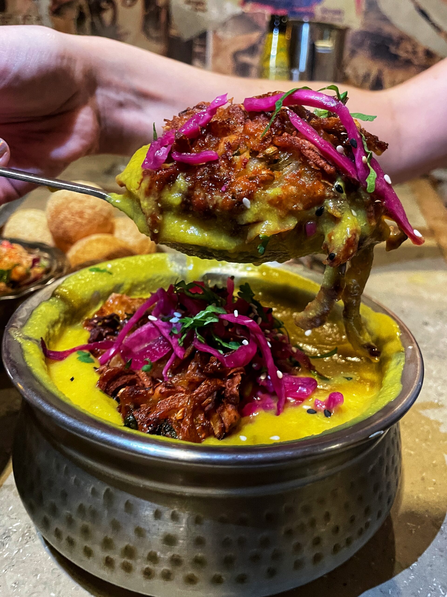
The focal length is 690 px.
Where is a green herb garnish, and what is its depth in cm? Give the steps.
Position in the image: (371, 169)
Edges: (363, 135), (372, 192)
Size in the image = √((372 − 363)² + (192 − 135)²) = 58 px
Real size ≈ 1.7 cm
Distance from the camera = focal length × real size / size in the image = 690 × 1.7 / 58 = 20.2 cm
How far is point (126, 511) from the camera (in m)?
0.19
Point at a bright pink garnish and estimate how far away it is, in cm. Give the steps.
Position in the image: (356, 148)
Edges: (276, 94), (422, 239)
Size in the image = √((422 − 276)² + (239 − 94)²) = 206 px
Real size ≈ 6.2 cm
Distance from the camera = focal length × real size / size in the image = 690 × 6.2 / 206 = 20.8 cm
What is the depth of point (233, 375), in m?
0.23
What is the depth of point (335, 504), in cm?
19.6
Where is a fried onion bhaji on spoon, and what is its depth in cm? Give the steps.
Position in the image: (272, 193)
Edges: (140, 150), (422, 240)
Size in the image = √((422 − 140)² + (240 − 150)²) = 296 px
Real size ≈ 8.8 cm
Distance from the camera = focal length × real size / size in the image = 690 × 8.8 / 296 = 20.5 cm
